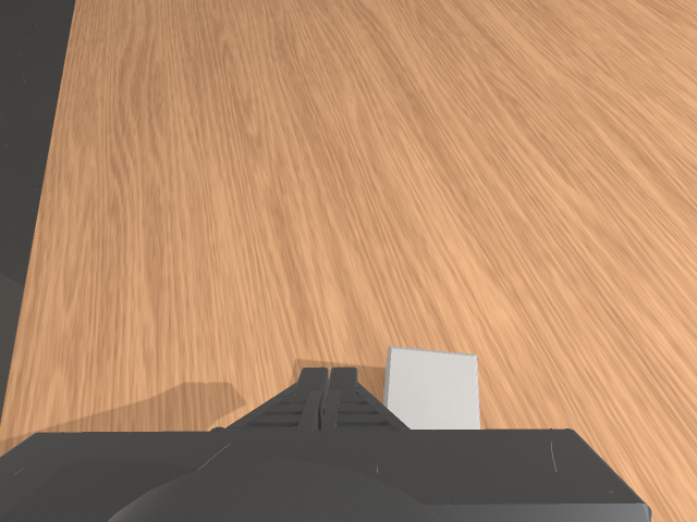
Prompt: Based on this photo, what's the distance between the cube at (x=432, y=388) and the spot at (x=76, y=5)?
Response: about 0.440 meters

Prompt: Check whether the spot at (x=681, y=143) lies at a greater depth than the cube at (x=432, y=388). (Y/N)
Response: Y

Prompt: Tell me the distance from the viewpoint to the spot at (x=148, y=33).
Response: about 0.322 meters

